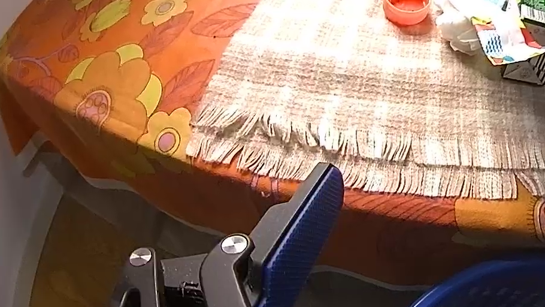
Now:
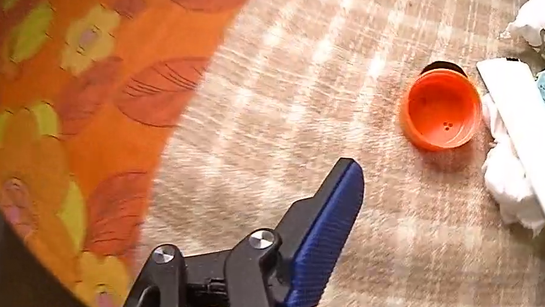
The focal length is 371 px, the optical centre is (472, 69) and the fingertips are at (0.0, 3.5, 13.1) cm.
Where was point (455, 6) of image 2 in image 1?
out of view
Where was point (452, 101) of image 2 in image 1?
out of view
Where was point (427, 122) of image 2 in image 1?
[401, 7]
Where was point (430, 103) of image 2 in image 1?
[402, 1]
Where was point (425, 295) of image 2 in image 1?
[403, 100]
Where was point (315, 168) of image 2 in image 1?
[331, 37]
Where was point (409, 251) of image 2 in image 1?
[391, 72]
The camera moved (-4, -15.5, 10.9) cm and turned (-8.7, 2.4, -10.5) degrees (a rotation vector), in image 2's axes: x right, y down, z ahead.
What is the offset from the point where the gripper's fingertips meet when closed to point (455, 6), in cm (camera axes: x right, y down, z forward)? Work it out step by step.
Same point in image 1: out of view, so can't triangulate
Estimated depth ~ 30.2 cm
Right of the camera = (x - centre x) * depth / focal length = (455 - 472) * 30.2 / 371 = -1.4 cm
Down from the camera = (y - centre y) * depth / focal length = (6 - 69) * 30.2 / 371 = -5.1 cm
Offset = (right, down, depth) - fingertips = (-1.4, -5.1, 30.2) - (0.0, 3.5, 13.1) = (-1.4, -8.6, 17.1) cm
If I closed now, would that point be between the fingertips? no
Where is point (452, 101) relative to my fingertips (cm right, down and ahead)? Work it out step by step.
Same point in image 1: out of view, so can't triangulate
Estimated depth ~ 22.2 cm
Right of the camera = (x - centre x) * depth / focal length = (452 - 472) * 22.2 / 371 = -1.2 cm
Down from the camera = (y - centre y) * depth / focal length = (101 - 69) * 22.2 / 371 = 1.9 cm
Offset = (right, down, depth) - fingertips = (-1.2, 1.9, 22.2) - (0.0, 3.5, 13.1) = (-1.2, -1.6, 9.1) cm
If I closed now, would that point be between the fingertips? no
